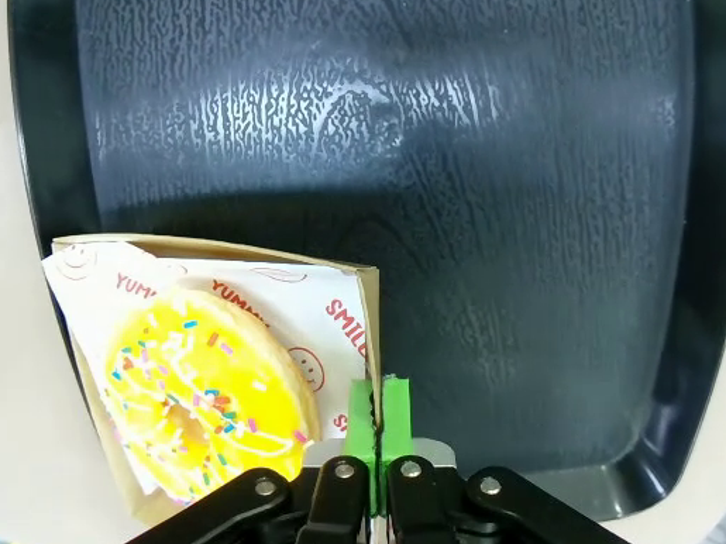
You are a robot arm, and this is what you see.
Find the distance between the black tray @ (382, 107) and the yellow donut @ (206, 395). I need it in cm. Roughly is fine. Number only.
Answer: 12
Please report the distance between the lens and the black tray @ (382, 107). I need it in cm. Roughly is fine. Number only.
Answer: 18
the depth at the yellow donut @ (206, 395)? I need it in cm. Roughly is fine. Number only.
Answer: 15
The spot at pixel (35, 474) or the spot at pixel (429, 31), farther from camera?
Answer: spot at pixel (35, 474)
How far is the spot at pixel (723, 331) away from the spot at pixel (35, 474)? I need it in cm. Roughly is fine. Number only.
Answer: 39
